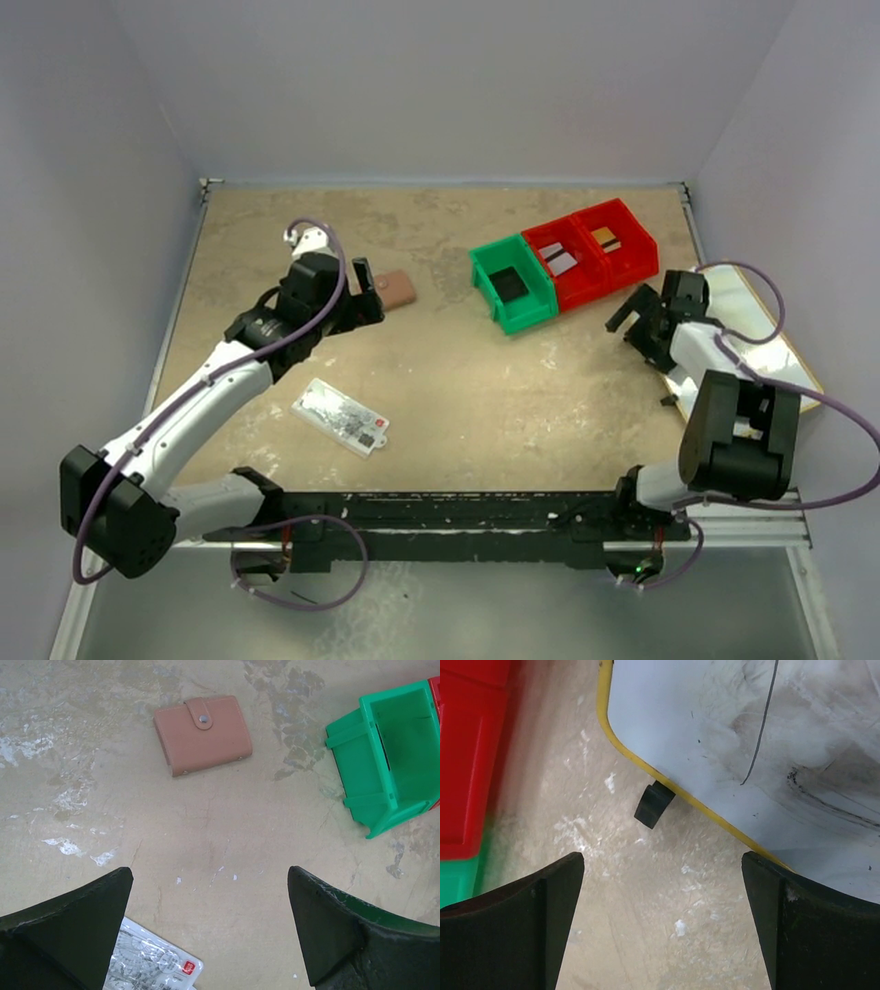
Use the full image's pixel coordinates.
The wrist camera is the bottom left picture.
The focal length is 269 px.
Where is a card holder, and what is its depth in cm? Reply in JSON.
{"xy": [203, 734], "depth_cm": 30.8}
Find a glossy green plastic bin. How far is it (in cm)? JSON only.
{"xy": [352, 763], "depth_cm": 36.2}
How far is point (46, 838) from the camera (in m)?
0.28
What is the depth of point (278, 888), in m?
0.36
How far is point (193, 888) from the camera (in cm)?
32.4
